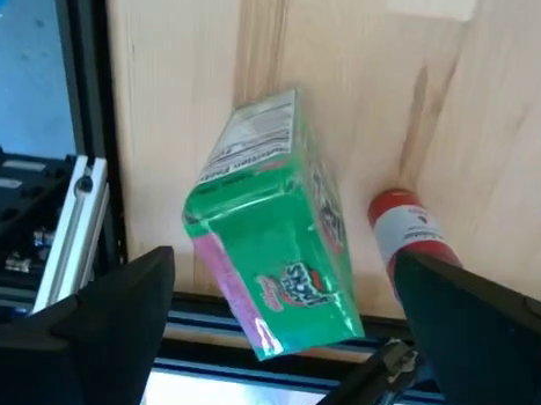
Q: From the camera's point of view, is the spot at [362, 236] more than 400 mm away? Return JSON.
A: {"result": false}
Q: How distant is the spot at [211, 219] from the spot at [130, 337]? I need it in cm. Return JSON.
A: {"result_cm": 4.7}
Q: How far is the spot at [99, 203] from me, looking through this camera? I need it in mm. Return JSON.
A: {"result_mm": 238}
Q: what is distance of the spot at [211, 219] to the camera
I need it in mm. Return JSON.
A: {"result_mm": 116}
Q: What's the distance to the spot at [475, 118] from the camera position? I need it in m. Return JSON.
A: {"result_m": 0.220}
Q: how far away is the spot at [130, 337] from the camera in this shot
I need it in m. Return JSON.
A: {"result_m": 0.076}
